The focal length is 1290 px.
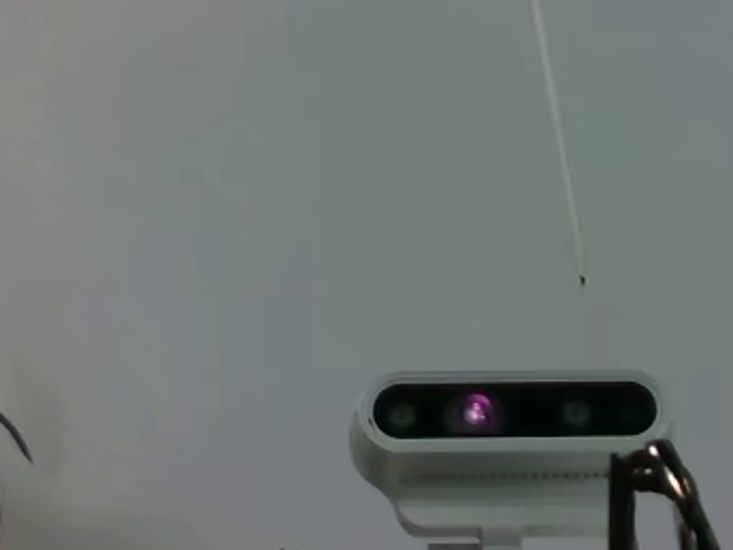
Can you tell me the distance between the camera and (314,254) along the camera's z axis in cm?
84.3

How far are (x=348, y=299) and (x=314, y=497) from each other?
0.432 ft

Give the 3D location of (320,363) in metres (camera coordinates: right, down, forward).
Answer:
(-0.030, 0.058, 0.846)

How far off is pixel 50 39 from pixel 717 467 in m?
0.513

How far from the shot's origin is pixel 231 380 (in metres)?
0.848

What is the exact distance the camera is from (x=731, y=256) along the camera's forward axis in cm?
82.9

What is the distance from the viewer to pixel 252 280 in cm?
84.5

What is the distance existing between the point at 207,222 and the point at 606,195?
25.9cm

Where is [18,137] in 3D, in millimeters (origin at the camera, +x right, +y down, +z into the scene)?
(-221, -88, 847)

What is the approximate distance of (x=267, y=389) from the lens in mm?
848

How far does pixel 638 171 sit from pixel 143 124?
1.053ft

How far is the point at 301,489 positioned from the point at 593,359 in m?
0.209

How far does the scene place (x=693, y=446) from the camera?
2.743 ft

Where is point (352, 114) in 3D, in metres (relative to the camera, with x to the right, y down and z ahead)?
(-0.009, -0.104, 0.838)

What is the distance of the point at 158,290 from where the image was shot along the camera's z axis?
84.8cm

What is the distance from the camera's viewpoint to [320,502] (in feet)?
2.786

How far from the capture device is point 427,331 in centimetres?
84.1
